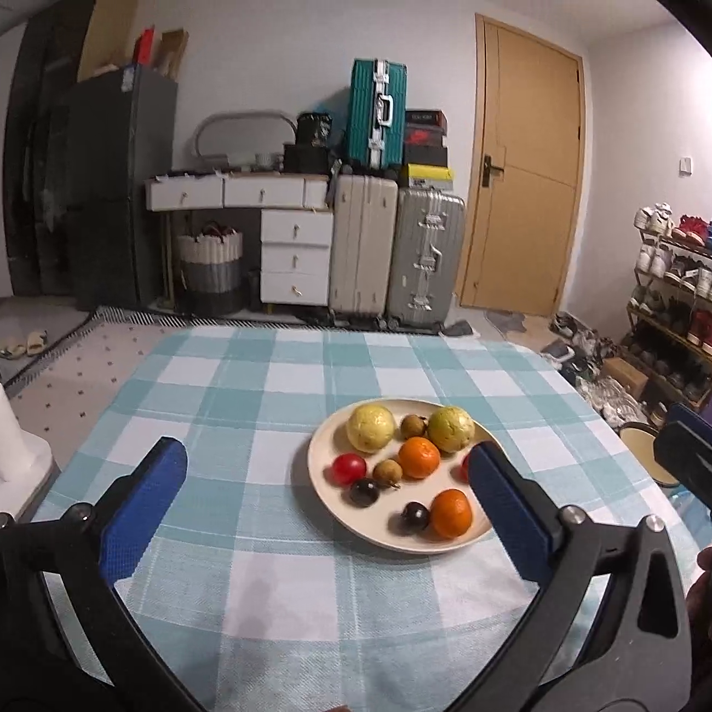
> gripper aperture needed for the fruit @ (x=369, y=426)?
[a] 6.1 centimeters
[b] 10.8 centimeters
[c] 1.9 centimeters
[d] 3.4 centimeters
[a]
> how far away is the fruit @ (x=369, y=426) from the plate @ (x=376, y=522)
[a] 23.0 centimeters
[b] 5.8 centimeters
[c] 11.6 centimeters
[c]
> Which lies at a shorter distance from the camera: the plate @ (x=376, y=522) or the fruit @ (x=369, y=426)?
[a] the fruit
[b] the plate
[b]
